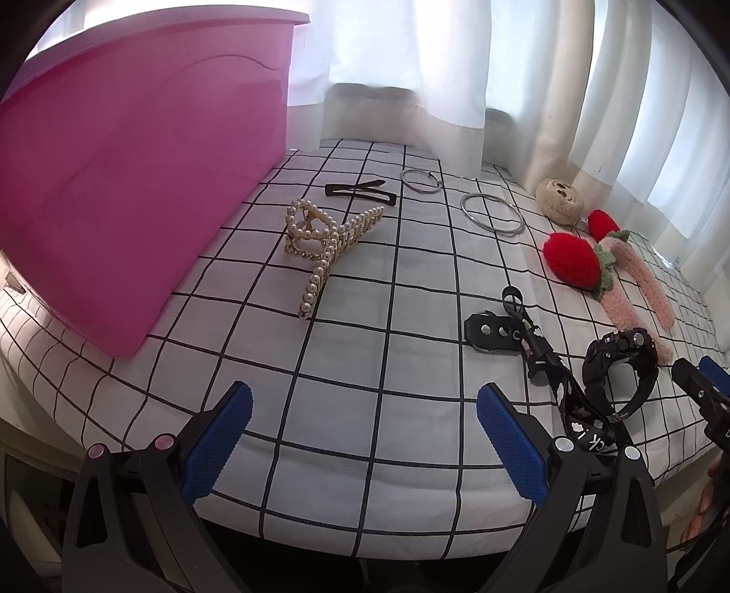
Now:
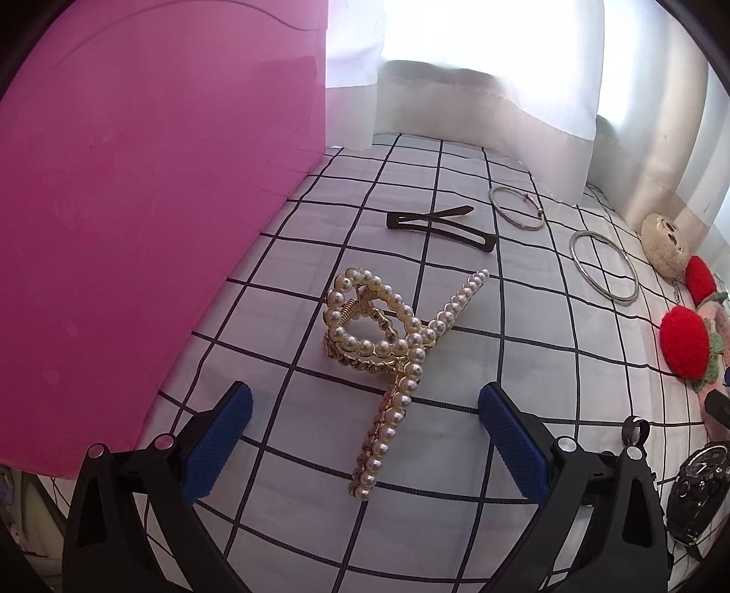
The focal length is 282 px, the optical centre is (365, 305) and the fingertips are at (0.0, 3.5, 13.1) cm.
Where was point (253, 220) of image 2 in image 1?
[236, 194]
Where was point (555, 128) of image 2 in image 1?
[450, 123]
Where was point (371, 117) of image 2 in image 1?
[319, 127]
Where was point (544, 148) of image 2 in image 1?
[444, 139]
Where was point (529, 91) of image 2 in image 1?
[432, 97]
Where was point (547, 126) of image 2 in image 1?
[444, 122]
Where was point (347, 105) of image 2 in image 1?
[302, 118]
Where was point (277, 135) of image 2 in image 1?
[255, 139]
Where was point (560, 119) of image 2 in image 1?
[454, 116]
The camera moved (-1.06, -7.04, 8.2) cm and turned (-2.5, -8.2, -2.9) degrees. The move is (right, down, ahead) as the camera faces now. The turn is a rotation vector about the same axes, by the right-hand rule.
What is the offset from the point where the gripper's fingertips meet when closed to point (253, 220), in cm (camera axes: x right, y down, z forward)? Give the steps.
Same point in image 1: (236, 194)
Lens distortion: too large to triangulate
Estimated depth ≈ 15.7 cm
Right of the camera ≈ -6.9 cm
Down from the camera ≈ -5.2 cm
From the fingertips = (right, down, depth) - fingertips = (-6.9, -5.2, 15.7) - (0.0, 3.5, 13.1) = (-6.9, -8.7, 2.6) cm
If I closed now, would that point be between the fingertips? no
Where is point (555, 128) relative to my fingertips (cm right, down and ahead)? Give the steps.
Same point in image 1: (450, 123)
Lens distortion: too large to triangulate
Estimated depth ≈ 15.7 cm
Right of the camera ≈ 15.6 cm
Down from the camera ≈ -14.5 cm
From the fingertips = (right, down, depth) - fingertips = (15.6, -14.5, 15.7) - (0.0, 3.5, 13.1) = (15.6, -18.0, 2.6) cm
If I closed now, would that point be between the fingertips? no
